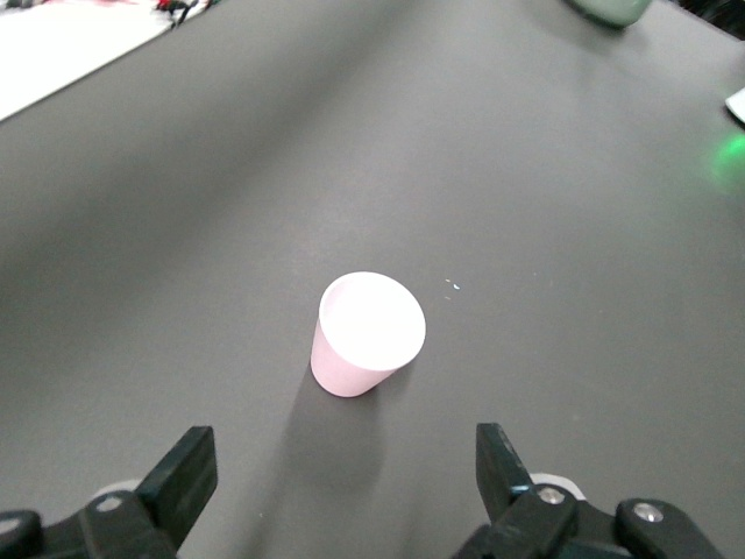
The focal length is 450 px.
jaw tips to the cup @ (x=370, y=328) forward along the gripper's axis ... 18.8 cm.
